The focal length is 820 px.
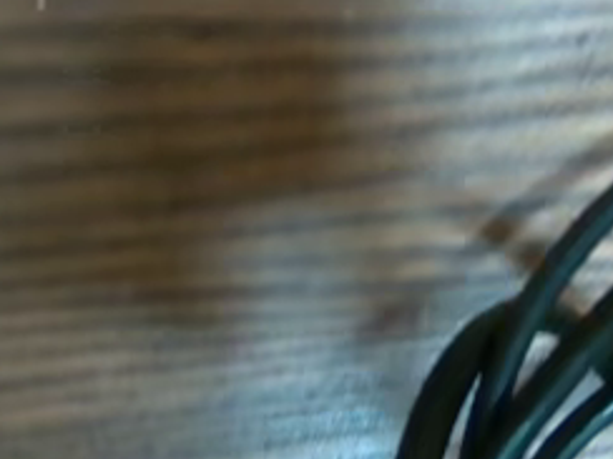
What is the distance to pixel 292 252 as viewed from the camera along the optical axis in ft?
0.378

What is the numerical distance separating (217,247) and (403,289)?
27mm

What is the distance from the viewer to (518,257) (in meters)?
0.115

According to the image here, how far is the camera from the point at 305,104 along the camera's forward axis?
0.109 meters

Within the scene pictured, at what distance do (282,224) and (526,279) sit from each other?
0.036 meters

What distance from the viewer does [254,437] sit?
4.89 inches

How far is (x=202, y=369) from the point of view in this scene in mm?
121

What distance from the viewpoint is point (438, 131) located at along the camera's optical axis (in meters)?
0.110

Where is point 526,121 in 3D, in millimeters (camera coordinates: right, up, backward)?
(30, 14, -110)

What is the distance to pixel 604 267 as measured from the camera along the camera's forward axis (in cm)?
11.5

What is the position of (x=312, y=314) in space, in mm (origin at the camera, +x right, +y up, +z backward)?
(1, -12, -118)

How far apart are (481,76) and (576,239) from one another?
1.04 inches

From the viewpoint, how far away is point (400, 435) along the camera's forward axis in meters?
0.124

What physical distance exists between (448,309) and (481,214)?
0.59 inches

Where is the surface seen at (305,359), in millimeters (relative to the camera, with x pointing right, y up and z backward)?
(0, -19, -120)

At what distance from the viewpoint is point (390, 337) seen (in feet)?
0.391

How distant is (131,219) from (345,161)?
0.030m

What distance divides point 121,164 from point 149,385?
0.108 feet
